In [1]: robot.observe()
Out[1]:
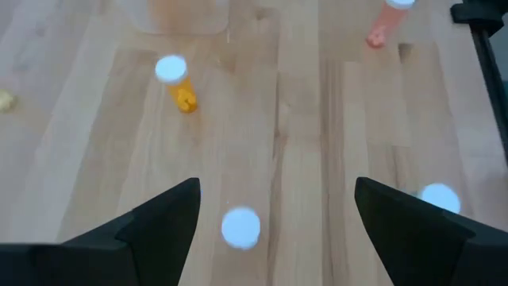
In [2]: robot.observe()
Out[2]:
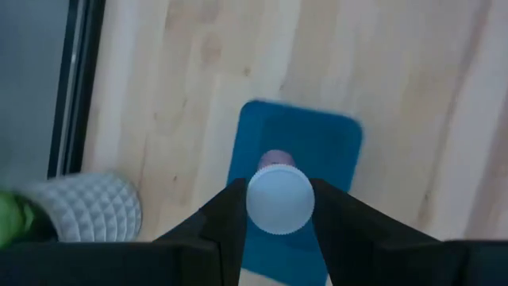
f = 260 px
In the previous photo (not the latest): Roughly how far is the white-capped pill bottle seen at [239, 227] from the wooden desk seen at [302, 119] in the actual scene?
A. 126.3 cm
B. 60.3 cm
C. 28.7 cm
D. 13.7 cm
D. 13.7 cm
